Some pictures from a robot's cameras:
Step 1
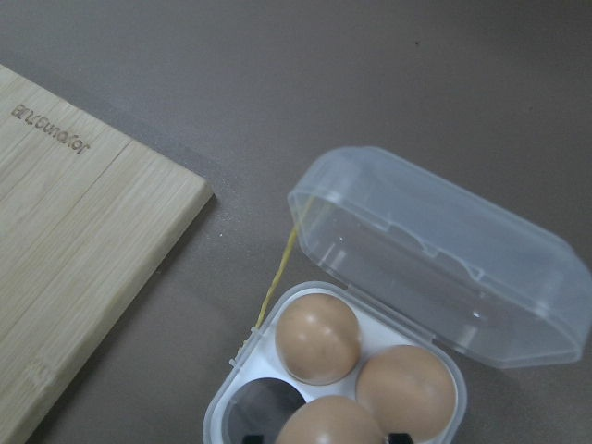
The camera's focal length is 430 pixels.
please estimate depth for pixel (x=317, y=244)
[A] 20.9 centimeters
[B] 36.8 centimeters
A
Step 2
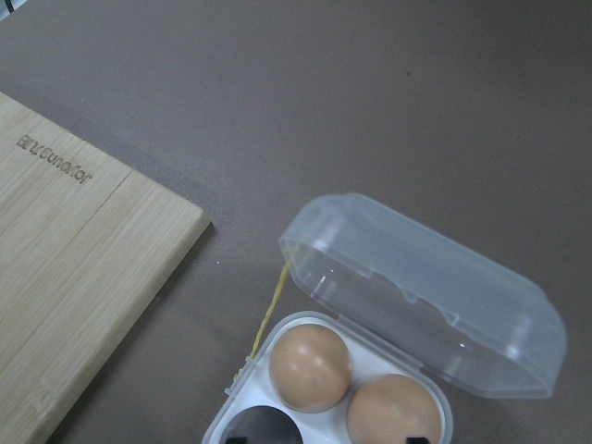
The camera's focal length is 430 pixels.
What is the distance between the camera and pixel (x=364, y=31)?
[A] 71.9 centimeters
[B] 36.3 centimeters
B
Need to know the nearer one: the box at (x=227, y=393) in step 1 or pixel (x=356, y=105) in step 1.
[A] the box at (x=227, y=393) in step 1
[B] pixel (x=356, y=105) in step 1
A
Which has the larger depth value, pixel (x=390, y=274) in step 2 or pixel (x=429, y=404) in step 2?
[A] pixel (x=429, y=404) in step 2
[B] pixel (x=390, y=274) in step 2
A
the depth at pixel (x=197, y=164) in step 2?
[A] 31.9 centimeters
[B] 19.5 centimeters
A
